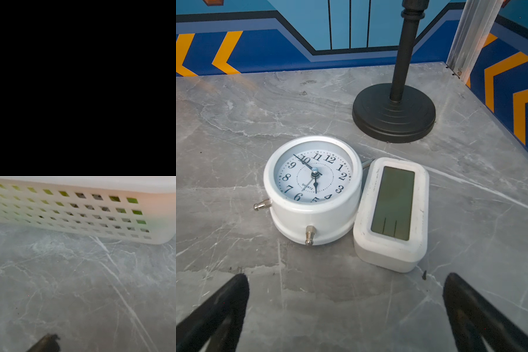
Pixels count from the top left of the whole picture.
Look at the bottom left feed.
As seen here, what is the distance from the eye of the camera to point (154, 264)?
0.621 ft

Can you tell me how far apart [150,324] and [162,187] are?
106 mm

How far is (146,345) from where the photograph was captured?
0.164 meters

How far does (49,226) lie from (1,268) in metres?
0.051

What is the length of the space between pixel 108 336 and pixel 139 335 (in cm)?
2.1

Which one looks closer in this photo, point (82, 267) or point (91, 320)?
point (91, 320)

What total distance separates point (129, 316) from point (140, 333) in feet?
0.044

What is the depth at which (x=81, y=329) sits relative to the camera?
18.5 centimetres

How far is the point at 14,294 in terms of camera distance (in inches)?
8.56

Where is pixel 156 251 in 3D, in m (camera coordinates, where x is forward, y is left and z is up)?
(0.194, -0.056, 0.008)

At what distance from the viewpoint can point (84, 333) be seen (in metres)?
0.183

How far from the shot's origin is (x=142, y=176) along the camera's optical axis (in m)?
0.093

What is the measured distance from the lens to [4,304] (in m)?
0.216

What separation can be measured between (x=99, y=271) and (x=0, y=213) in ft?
0.295

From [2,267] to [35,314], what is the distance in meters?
0.055

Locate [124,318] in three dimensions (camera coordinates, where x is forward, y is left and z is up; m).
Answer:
(0.178, -0.027, -0.036)

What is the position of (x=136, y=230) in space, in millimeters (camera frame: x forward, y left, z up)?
(168, -34, 22)

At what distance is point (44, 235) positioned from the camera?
0.786 feet

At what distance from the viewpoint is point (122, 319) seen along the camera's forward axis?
178 mm
